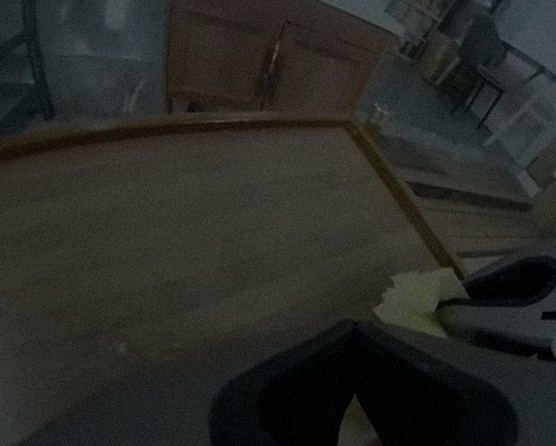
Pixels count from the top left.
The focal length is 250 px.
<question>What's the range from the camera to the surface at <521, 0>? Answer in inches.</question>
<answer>~54.4 inches</answer>
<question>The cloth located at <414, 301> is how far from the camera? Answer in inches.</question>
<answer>~6.3 inches</answer>
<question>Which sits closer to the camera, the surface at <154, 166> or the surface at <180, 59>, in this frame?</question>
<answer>The surface at <154, 166></answer>
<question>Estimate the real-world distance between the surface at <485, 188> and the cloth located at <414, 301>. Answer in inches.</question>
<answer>~63.5 inches</answer>
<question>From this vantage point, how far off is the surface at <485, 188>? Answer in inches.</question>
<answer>~48.2 inches</answer>
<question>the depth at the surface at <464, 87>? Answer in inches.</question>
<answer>~66.6 inches</answer>
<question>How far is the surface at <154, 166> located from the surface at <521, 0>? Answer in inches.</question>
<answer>~156.5 inches</answer>
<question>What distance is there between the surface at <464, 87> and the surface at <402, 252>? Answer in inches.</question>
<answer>~97.9 inches</answer>
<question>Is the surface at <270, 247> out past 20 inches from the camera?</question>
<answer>No</answer>
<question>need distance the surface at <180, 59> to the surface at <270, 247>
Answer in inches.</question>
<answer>~25.6 inches</answer>
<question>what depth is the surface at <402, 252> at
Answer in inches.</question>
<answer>~8.2 inches</answer>
